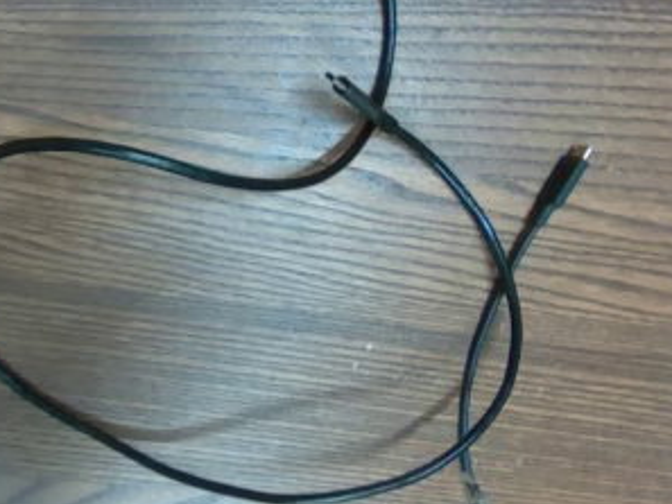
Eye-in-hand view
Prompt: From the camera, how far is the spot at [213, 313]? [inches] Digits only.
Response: 12.9

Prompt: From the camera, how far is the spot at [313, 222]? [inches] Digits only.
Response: 13.1

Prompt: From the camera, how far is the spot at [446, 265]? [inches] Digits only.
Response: 13.8

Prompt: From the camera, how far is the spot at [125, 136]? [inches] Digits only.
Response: 12.2

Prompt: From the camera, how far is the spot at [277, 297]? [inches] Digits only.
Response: 13.1

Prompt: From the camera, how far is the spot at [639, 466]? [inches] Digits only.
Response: 15.3

